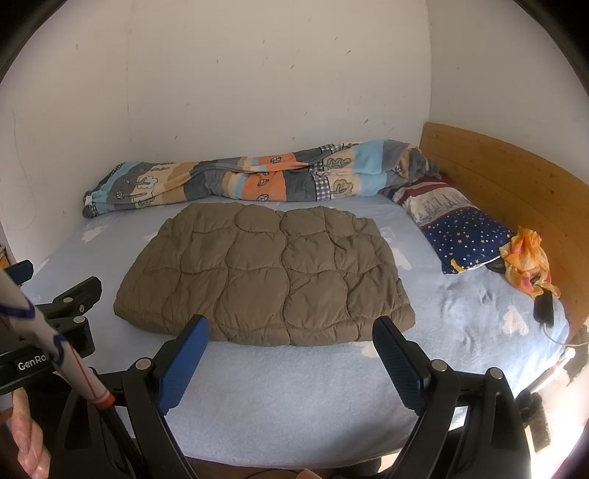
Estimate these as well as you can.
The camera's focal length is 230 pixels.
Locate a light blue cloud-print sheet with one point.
<287, 397>
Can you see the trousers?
nope
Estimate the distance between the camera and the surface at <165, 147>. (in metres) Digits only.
1.171
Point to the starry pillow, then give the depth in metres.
<457, 231>, 0.581m
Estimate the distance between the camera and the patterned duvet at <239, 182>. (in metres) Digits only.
0.858
